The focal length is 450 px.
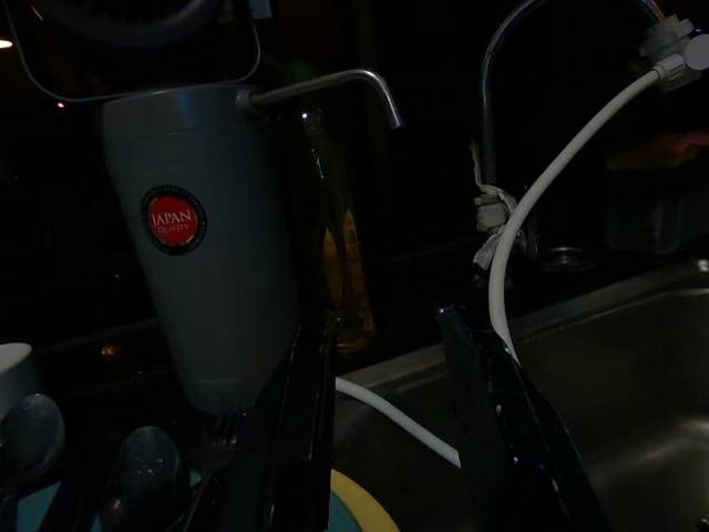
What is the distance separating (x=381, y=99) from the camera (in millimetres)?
264

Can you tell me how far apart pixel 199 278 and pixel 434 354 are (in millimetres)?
230

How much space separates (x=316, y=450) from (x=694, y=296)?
58.1 centimetres

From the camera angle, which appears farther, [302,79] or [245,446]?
[302,79]

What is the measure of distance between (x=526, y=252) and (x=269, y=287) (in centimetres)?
26.3

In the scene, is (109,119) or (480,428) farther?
(109,119)

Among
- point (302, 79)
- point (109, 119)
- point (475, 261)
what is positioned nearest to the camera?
point (109, 119)

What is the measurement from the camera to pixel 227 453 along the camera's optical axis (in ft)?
0.844

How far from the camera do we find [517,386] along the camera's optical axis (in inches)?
3.03

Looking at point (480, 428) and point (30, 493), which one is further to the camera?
point (30, 493)

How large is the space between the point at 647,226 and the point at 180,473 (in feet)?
1.849

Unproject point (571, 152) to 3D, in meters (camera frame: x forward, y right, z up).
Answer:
(0.367, 0.182, 0.091)

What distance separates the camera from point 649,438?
491mm

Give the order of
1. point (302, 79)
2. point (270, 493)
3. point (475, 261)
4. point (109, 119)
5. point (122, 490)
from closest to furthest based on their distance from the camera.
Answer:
point (270, 493), point (122, 490), point (109, 119), point (302, 79), point (475, 261)

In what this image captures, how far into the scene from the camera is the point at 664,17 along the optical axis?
39.0cm

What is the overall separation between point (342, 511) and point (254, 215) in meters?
0.202

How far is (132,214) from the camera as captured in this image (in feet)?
1.026

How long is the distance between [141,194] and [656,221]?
1.823 feet

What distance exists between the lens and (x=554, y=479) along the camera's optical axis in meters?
0.061

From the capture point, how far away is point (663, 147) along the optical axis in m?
0.505

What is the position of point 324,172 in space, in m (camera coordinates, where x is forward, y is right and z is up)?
(0.382, -0.023, 0.077)

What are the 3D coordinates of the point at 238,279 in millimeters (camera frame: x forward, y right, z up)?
(326, -81, -12)

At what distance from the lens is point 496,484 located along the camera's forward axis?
0.232ft
